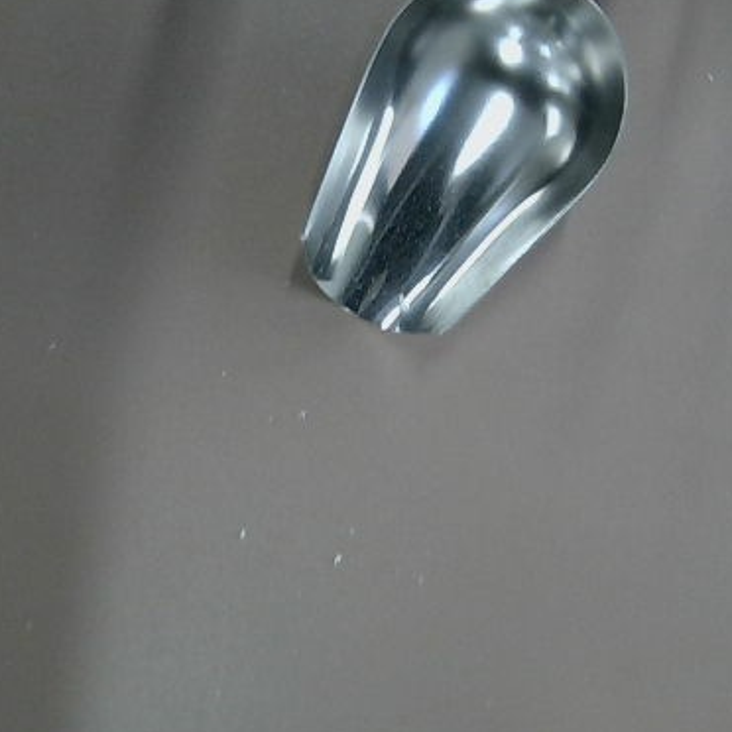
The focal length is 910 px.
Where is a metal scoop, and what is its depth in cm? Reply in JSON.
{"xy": [485, 115], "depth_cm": 35.4}
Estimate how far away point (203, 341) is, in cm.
36.4
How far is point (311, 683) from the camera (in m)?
0.38
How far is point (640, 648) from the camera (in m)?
0.40
